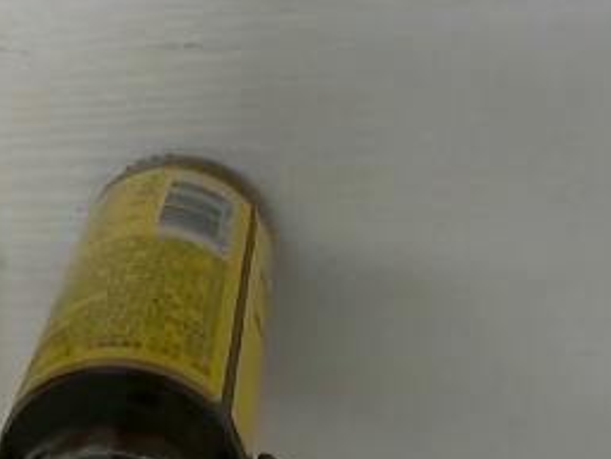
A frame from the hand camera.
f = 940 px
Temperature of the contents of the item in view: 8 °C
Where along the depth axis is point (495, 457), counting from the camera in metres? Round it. ~0.25 m
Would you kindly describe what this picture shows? A dark brown bottle with a yellow printed label and a barcode lies on a pale, faintly streaked surface.
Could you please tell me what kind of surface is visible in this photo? It is a plain, pale whitish-grey surface with faint streaks.
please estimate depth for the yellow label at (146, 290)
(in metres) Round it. ~0.15 m
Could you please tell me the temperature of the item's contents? 8 °C
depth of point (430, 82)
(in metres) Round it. ~0.22 m
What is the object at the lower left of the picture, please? A dark bottle with a yellow label
